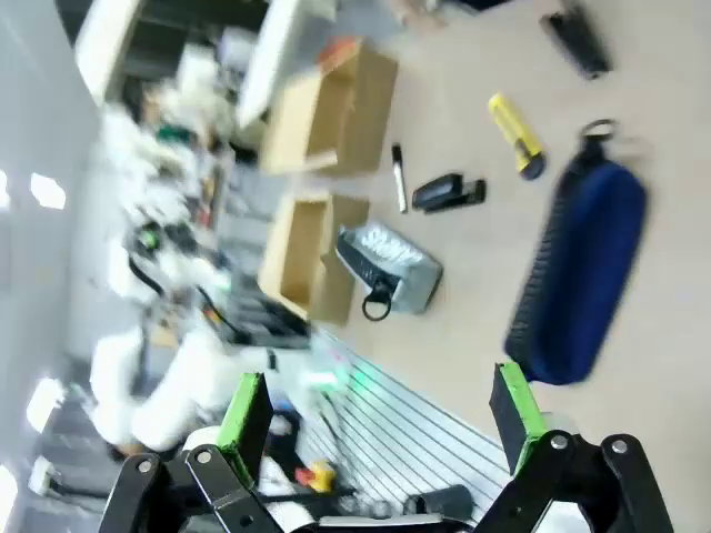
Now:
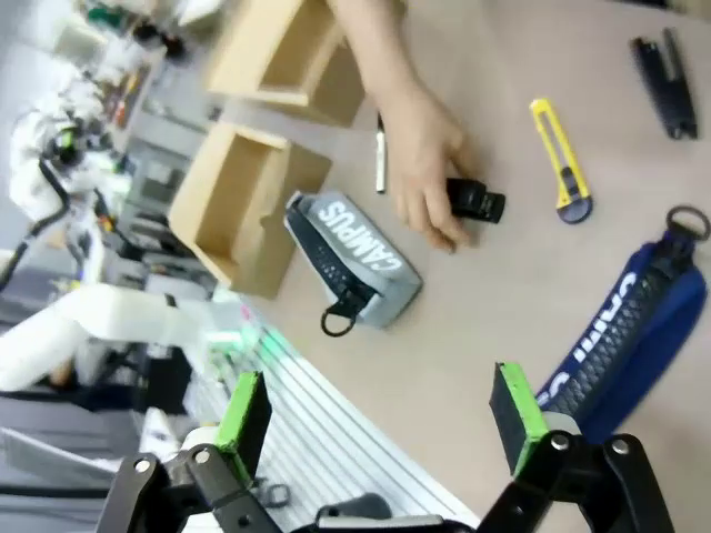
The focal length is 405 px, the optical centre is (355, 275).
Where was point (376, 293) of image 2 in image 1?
[400, 279]
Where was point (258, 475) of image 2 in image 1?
[361, 499]
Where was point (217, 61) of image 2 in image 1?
[270, 148]
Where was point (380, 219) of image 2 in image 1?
[408, 232]
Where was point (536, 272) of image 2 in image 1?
[517, 227]
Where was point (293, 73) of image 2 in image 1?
[328, 139]
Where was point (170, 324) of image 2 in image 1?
[270, 371]
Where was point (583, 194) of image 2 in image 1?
[533, 153]
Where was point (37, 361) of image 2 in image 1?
[153, 409]
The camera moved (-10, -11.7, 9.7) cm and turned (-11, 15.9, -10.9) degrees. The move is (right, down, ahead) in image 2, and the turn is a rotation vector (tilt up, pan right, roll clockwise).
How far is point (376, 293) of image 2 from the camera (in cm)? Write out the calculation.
Match in image 1: (400, 279)
Lens distortion: small
With the camera's turn undone = (400, 279) rotated by (11, -15.9, 10.9) degrees = (293, 198)
Disparity in y = 198 - 293 = -95 px
Pixels from centre = 198 - 275 = -77 px
Depth = (focal length · move down - pixels from centre · move ahead) / disparity = (405 · (-11.7) - (-77) · 9.7) / (-95) = (-4738.5 - (-746.9)) / (-95) = -3991.6 / (-95) = 42.0 cm
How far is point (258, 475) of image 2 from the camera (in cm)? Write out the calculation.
Match in image 1: (361, 499)
Lens distortion: too large to triangulate
Depth ≈ 82.3 cm
